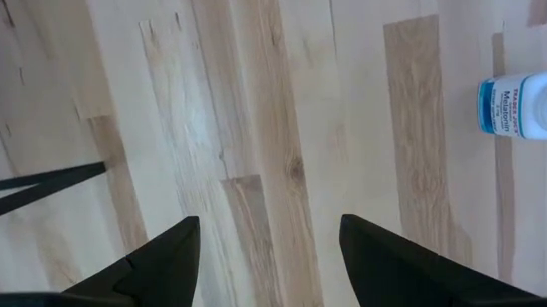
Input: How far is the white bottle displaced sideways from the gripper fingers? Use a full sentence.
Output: The left-right offset of the white bottle with respect to the end effector is 20.1 cm right.
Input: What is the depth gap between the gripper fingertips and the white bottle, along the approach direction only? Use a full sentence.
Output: Ignoring sideways offset, the white bottle is ahead of the fingertips along the approach axis by 15.3 cm.
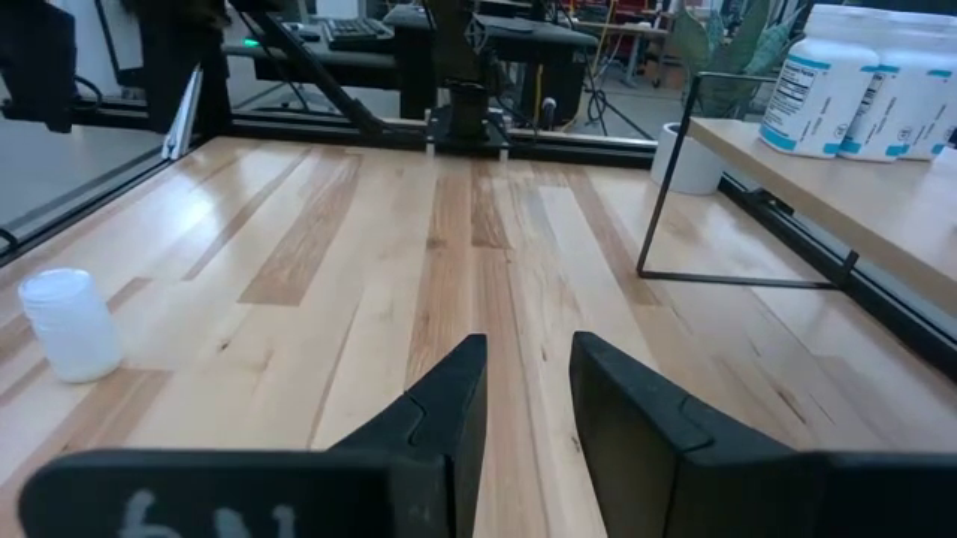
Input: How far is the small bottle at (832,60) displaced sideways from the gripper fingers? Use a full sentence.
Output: The left-right offset of the small bottle at (832,60) with respect to the end effector is 19.2 cm right.
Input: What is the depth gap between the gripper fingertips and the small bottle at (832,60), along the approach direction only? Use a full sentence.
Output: Ignoring sideways offset, the small bottle at (832,60) is ahead of the fingertips along the approach axis by 21.0 cm.
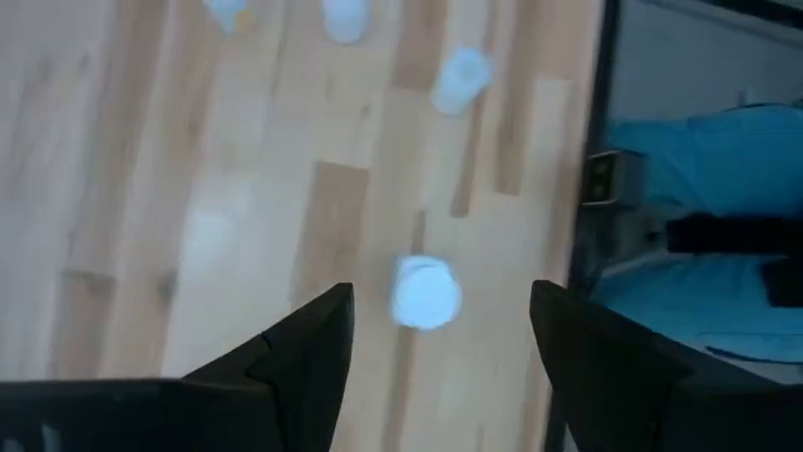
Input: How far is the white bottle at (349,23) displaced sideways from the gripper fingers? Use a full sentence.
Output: The left-right offset of the white bottle at (349,23) with respect to the end effector is 5.4 cm left.
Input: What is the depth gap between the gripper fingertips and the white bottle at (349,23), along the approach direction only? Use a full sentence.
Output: Ignoring sideways offset, the white bottle at (349,23) is ahead of the fingertips along the approach axis by 24.5 cm.
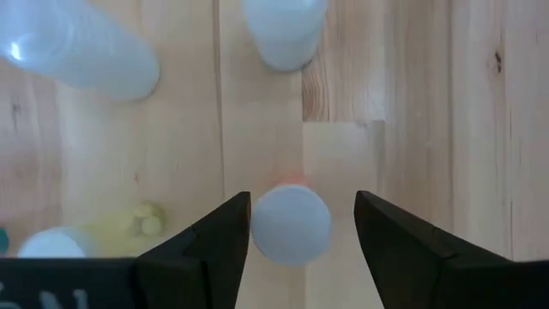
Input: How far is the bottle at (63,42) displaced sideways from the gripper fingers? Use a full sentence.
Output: The left-right offset of the bottle at (63,42) with respect to the end effector is 8.7 cm left.
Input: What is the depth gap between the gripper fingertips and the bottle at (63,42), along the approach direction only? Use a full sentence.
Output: Ignoring sideways offset, the bottle at (63,42) is ahead of the fingertips along the approach axis by 1.1 cm.
